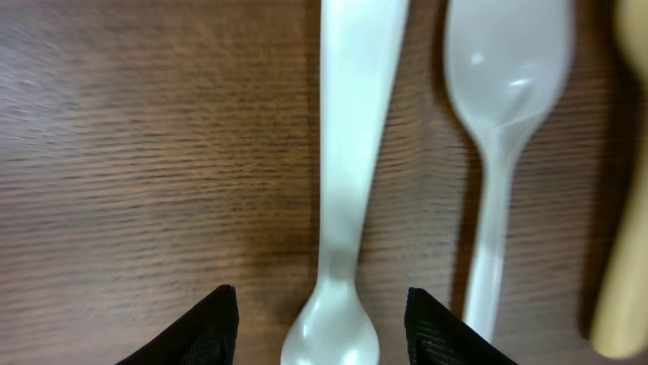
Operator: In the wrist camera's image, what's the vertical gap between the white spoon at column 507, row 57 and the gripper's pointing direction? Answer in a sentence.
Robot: On the wrist cam picture, the white spoon at column 507, row 57 is away from where the fingers aim, vertically, by 65 millimeters up.
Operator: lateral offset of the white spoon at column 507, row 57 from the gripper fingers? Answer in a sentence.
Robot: Seen from the wrist camera, the white spoon at column 507, row 57 is offset from the fingertips by 53 millimeters to the right.
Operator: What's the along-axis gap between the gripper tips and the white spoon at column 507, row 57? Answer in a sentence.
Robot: The axial distance from the jaws to the white spoon at column 507, row 57 is 26 millimeters.
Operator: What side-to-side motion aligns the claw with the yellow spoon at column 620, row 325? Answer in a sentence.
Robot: The horizontal offset in the image from the tool tip to the yellow spoon at column 620, row 325 is 115 millimeters to the right.
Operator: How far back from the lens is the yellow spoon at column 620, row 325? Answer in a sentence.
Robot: The yellow spoon at column 620, row 325 has a depth from the camera of 125 millimeters.
